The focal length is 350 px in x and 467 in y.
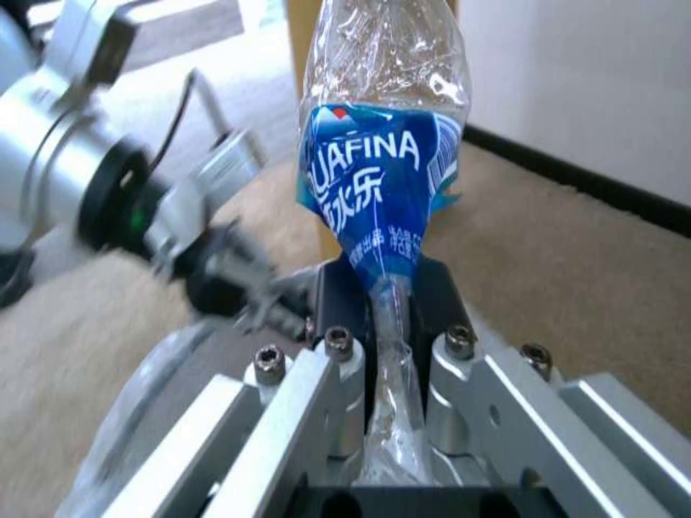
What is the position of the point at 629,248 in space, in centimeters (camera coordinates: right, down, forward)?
(65.5, -1.6, 80.2)

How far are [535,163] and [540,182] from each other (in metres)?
0.05

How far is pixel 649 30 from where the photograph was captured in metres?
0.72

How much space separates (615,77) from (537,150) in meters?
0.24

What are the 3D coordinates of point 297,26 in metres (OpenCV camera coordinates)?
(-0.086, -0.300, 0.602)

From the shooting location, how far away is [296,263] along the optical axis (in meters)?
0.96

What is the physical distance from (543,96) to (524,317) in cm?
50.3

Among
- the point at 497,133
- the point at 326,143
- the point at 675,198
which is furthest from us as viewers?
the point at 497,133

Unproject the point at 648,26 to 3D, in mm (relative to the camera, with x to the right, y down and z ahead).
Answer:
(626, -360, 719)

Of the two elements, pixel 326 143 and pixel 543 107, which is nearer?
pixel 326 143

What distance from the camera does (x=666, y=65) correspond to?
718mm

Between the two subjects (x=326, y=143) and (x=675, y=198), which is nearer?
(x=326, y=143)

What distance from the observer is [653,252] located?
2.562ft

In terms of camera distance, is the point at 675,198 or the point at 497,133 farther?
the point at 497,133

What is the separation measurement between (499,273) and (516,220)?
0.569ft

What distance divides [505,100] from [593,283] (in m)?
0.49

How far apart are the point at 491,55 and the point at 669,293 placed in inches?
25.35

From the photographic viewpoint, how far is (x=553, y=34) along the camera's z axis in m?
0.87

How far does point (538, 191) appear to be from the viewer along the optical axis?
0.99 m

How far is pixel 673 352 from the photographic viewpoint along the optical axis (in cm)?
62.0

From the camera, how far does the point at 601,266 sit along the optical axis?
78.2cm

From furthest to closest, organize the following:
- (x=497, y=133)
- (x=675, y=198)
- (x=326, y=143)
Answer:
(x=497, y=133)
(x=675, y=198)
(x=326, y=143)

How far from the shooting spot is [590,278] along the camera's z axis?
2.515ft
